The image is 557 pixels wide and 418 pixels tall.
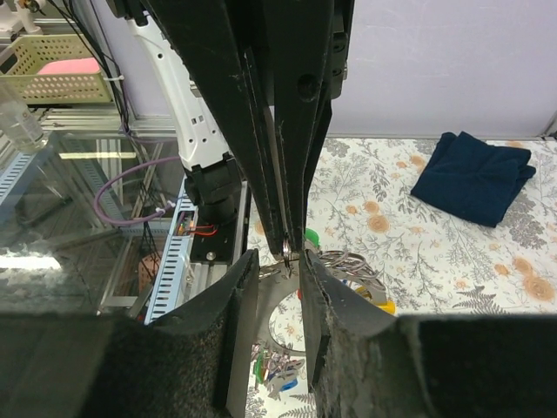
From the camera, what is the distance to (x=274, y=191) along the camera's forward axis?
144mm

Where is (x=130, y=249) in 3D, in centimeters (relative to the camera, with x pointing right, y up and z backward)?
(-25.9, -6.3, -58.0)

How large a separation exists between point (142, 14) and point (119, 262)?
1.233 feet

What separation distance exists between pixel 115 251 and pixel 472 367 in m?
0.627

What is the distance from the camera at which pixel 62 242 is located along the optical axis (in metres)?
0.590

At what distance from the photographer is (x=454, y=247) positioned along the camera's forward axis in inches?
22.90

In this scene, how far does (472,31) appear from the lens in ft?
2.160

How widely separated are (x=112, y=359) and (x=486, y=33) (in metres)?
0.839

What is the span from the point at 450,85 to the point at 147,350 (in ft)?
2.824

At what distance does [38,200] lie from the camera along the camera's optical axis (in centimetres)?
65.5

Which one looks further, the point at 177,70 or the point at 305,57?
the point at 177,70

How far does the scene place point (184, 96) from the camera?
1.419 ft

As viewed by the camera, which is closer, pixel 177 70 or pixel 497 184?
pixel 177 70

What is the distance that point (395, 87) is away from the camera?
0.751 m

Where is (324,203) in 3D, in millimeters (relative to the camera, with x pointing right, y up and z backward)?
(81, 18, -646)

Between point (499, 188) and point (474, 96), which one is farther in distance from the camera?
point (474, 96)

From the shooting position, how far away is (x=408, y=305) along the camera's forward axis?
0.515 m
